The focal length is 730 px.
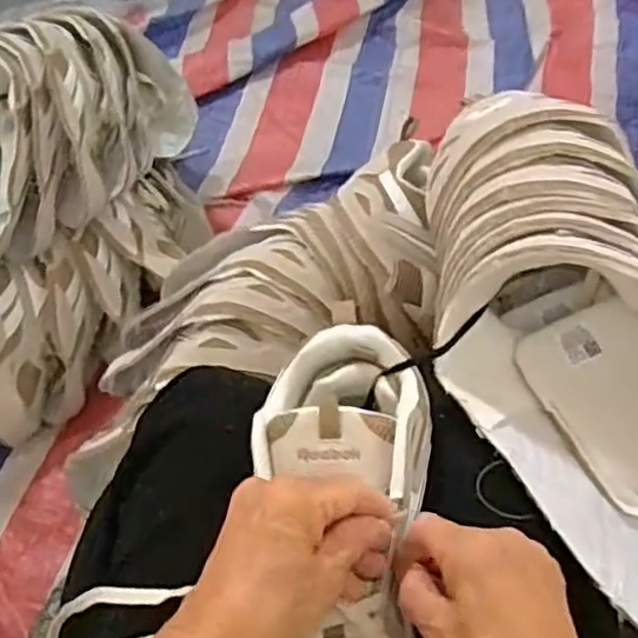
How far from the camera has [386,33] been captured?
1.16 metres

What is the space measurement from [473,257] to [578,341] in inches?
3.77

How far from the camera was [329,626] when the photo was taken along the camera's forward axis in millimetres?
385

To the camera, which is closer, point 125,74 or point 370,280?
point 370,280

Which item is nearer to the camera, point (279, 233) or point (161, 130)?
point (279, 233)

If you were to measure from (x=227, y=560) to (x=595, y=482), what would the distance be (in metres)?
0.26

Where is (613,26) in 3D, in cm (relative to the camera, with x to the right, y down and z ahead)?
(48.9, -48.5, 116.2)

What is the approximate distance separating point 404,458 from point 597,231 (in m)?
0.19

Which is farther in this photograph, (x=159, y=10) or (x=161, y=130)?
(x=159, y=10)

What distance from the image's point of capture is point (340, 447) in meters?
0.41

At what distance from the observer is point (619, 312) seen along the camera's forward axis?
1.564 feet

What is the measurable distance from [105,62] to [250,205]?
0.866ft

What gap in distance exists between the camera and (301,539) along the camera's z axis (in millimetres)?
319

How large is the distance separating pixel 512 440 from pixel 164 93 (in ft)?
2.12

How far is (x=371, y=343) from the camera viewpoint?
1.512 feet

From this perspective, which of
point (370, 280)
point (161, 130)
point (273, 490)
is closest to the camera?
point (273, 490)

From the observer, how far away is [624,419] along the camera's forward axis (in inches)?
18.54

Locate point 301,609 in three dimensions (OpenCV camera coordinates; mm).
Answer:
(-7, 119, 309)

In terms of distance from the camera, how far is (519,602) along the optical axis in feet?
1.07

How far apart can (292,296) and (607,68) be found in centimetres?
78.9

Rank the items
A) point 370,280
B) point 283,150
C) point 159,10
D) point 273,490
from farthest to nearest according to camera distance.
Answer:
point 159,10 > point 283,150 > point 370,280 > point 273,490

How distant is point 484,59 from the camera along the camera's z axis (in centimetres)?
113.9

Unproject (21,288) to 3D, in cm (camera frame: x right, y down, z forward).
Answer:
(-32.0, -3.4, 79.5)
